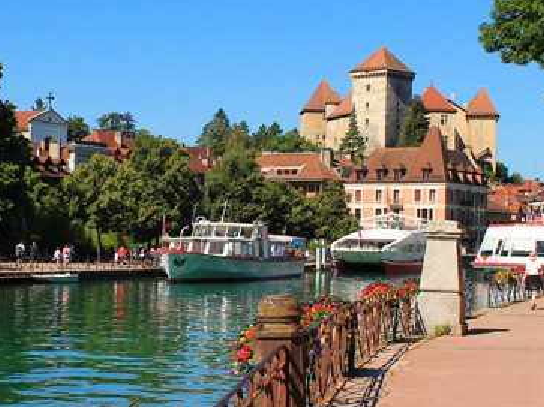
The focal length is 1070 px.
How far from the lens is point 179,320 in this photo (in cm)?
3777

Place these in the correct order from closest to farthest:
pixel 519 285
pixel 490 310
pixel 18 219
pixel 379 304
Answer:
pixel 379 304
pixel 490 310
pixel 519 285
pixel 18 219

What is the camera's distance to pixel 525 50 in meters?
31.0

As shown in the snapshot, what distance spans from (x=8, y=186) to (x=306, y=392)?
55548 mm

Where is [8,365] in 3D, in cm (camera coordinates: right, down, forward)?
(-588, 363, 2353)

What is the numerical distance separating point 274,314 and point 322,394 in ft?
13.4

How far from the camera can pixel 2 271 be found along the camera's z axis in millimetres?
57205

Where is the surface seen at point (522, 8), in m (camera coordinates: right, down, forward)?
(6.82, -5.36, 30.20)

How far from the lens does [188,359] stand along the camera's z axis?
25212mm

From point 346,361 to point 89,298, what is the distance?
33925mm

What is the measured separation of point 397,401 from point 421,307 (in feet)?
29.6

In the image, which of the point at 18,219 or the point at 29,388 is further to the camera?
the point at 18,219

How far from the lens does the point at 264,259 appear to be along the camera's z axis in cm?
7567

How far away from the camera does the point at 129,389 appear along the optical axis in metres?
19.9

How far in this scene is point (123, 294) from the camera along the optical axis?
5283 centimetres

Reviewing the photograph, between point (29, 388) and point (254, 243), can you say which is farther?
point (254, 243)

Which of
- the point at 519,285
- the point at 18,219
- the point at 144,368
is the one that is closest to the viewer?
the point at 144,368

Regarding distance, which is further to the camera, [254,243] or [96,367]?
[254,243]

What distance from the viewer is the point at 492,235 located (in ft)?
186

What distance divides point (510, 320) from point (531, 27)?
8526 mm

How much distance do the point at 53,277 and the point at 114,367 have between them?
35438mm

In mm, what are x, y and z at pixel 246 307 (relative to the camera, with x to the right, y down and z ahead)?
(-1118, 4542, 46840)

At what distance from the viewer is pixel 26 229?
73194 mm
